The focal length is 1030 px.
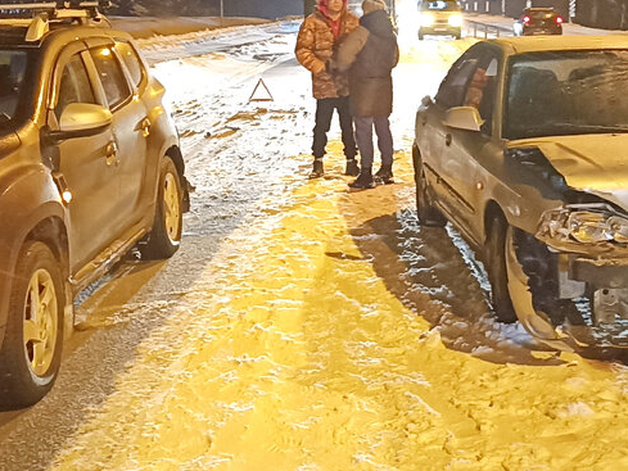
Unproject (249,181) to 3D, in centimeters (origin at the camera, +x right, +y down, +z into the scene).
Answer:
(-65, -55, 1039)

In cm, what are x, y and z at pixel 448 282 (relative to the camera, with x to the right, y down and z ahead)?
(85, 29, 670)

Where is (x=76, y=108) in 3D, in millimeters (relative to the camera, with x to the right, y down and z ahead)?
(-1226, -656, 5253)

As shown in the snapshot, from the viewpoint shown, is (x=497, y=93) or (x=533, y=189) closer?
(x=533, y=189)

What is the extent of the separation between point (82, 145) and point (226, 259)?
1.89 meters

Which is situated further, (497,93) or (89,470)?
(497,93)

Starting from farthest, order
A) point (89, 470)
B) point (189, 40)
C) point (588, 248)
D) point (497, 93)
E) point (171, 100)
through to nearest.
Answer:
point (189, 40)
point (171, 100)
point (497, 93)
point (588, 248)
point (89, 470)

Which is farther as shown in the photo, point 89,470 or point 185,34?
point 185,34

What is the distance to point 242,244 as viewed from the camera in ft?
25.4

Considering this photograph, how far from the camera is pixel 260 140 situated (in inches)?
524

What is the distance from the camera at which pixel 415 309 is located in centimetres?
613

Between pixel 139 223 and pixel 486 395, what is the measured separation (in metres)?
2.78

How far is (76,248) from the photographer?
5.38m

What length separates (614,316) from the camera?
16.3 feet

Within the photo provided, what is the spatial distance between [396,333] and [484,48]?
2646 millimetres

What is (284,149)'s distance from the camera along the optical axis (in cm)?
1253

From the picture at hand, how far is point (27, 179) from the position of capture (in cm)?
477

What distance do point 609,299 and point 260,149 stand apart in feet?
26.3

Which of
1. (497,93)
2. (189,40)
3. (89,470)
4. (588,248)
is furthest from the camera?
(189,40)

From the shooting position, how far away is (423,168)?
8.25m

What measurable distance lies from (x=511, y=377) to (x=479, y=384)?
183 mm

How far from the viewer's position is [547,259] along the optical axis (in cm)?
508

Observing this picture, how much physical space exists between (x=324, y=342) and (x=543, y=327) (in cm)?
114
